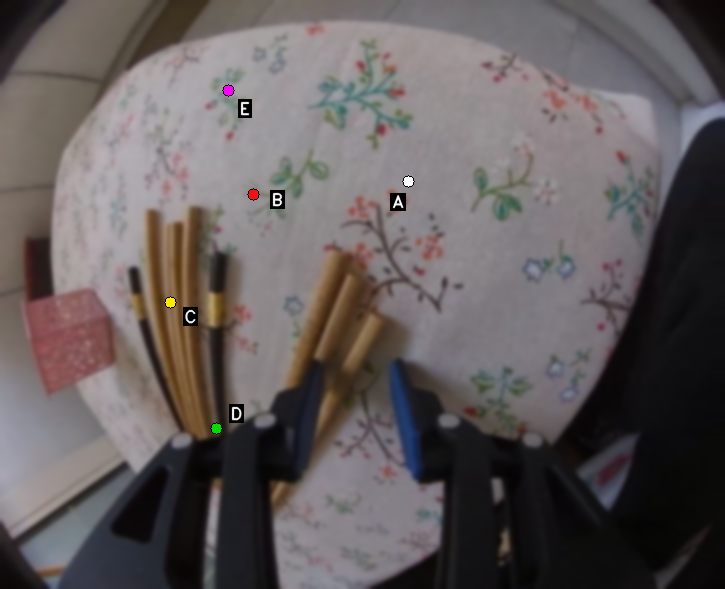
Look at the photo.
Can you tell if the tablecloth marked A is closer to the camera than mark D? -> yes
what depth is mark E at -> about 11.4 centimeters
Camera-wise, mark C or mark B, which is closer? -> mark B
